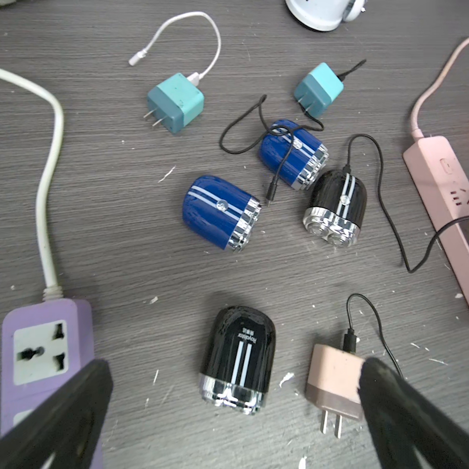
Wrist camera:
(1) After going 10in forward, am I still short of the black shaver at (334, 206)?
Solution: No
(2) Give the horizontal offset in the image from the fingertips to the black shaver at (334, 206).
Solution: Right 101mm
